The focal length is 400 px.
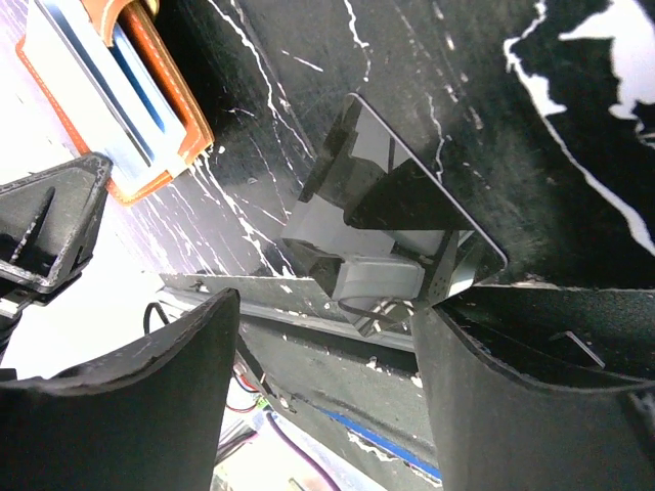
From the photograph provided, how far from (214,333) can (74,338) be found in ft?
2.052

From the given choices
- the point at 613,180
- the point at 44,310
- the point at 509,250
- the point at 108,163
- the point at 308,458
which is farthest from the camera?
the point at 44,310

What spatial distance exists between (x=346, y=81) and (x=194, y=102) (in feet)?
0.202

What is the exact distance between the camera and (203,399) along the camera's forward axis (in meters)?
0.105

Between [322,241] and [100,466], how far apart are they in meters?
0.095

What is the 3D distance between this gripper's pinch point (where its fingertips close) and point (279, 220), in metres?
0.038

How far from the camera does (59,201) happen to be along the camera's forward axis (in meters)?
0.235

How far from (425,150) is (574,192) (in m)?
0.031

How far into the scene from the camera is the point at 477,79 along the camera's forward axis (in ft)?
0.230

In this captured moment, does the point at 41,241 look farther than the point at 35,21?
Yes

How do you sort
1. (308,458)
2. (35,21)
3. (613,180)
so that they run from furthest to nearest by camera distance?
1. (308,458)
2. (35,21)
3. (613,180)

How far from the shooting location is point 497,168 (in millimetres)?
77

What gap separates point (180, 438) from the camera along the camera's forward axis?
8.9 centimetres

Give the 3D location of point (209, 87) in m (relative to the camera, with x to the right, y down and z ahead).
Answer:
(-0.043, -0.058, 0.141)

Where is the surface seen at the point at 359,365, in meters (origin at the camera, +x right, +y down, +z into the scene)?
(0.013, 0.052, 0.181)

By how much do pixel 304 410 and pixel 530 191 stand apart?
270 mm

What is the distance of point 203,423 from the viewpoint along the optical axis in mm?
104

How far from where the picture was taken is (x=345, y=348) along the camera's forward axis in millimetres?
194

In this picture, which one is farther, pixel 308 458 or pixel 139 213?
pixel 308 458

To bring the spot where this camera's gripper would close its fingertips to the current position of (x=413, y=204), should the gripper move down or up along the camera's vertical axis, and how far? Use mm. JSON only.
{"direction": "up", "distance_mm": 31}

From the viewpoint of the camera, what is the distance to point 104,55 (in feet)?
0.467

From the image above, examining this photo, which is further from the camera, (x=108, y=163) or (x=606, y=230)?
(x=108, y=163)

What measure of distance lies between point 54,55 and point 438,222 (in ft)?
0.682

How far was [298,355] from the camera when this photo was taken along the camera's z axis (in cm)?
24.4

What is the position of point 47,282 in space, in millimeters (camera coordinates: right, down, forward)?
(-168, 20, 235)

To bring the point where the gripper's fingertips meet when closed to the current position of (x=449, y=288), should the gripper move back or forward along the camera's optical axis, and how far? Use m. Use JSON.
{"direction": "back", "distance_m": 0.042}

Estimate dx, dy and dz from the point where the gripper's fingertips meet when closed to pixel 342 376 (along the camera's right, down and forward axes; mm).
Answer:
(7, 47, 59)
